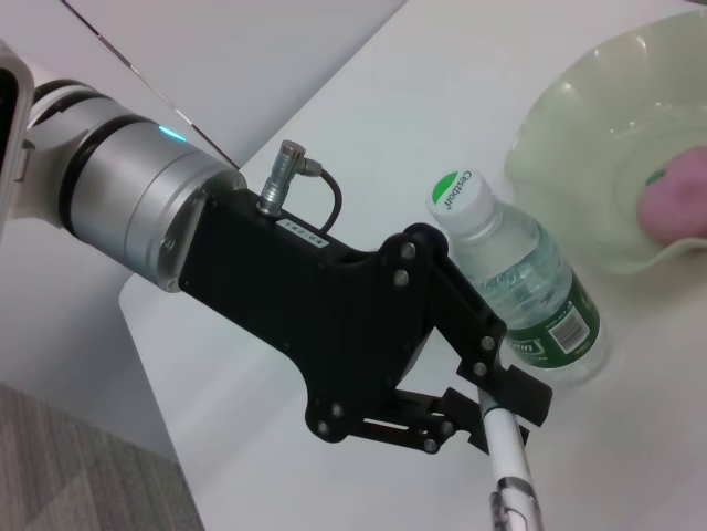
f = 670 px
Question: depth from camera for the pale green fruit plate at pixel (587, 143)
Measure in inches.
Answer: 20.8 in

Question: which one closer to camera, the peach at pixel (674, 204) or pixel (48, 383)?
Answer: the peach at pixel (674, 204)

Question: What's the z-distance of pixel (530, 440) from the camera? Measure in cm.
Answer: 43.6 cm

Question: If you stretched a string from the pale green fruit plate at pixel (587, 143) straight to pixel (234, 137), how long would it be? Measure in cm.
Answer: 46.0 cm

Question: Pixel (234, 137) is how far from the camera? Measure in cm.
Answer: 83.7 cm

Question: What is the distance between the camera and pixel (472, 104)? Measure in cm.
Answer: 65.8 cm

